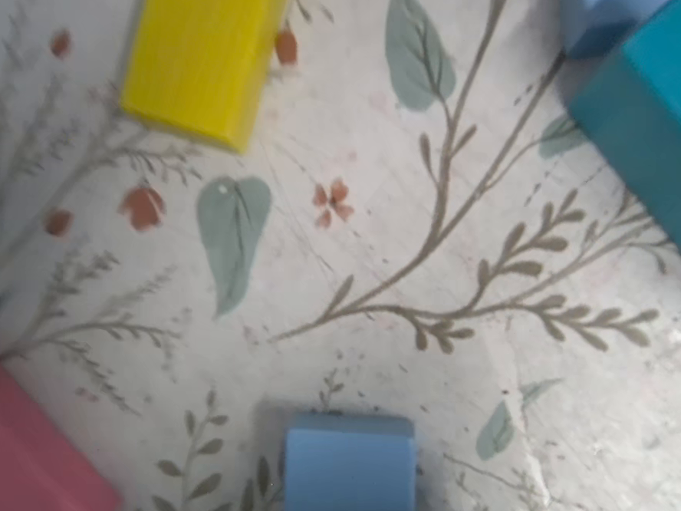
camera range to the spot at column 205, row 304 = 0.130 metres
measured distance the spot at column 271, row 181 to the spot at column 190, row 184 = 0.021 metres
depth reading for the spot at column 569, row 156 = 0.123 metres
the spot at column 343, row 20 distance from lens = 0.130 metres
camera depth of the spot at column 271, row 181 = 0.130 metres
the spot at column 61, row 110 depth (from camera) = 0.137 metres
